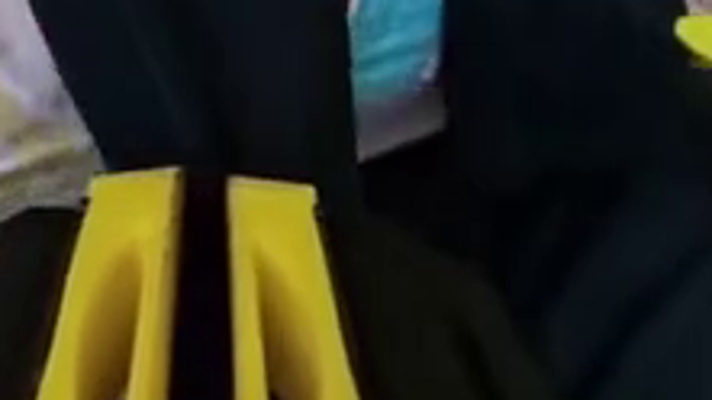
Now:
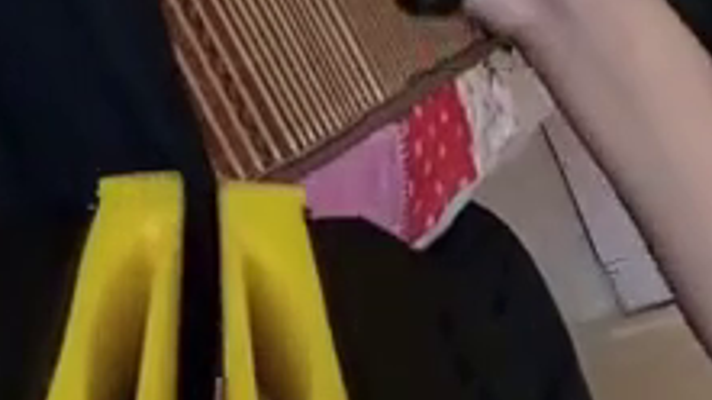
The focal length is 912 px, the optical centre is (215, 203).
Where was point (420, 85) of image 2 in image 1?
out of view
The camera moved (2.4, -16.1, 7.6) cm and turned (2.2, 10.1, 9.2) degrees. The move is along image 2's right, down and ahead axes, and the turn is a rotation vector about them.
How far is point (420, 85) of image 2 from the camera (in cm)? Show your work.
In image 1: out of view, so can't triangulate
Depth ≈ 50.1 cm
